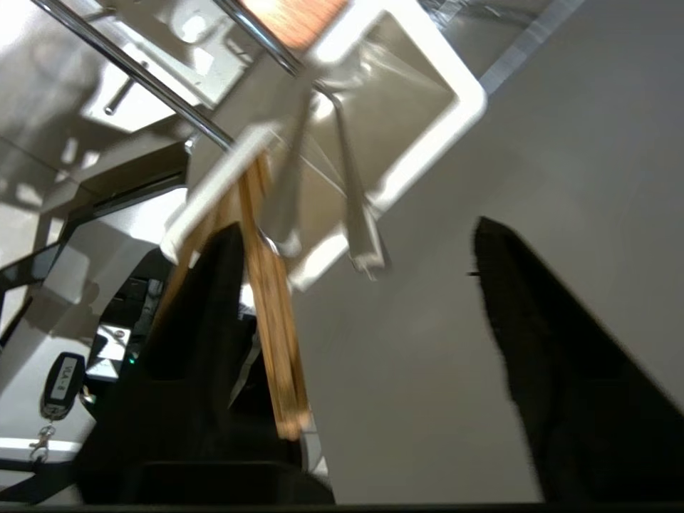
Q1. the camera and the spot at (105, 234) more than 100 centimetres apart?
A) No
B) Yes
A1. A

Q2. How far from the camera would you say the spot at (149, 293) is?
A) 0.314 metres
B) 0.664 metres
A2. B

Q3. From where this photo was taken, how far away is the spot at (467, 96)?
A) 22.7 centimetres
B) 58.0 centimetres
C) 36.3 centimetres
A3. A

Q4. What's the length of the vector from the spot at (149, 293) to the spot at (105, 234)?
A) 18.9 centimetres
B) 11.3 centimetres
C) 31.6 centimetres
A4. B

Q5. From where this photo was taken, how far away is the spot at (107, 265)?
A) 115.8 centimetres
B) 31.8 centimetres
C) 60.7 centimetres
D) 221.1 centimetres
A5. C

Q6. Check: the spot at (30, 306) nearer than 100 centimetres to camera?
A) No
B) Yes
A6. B

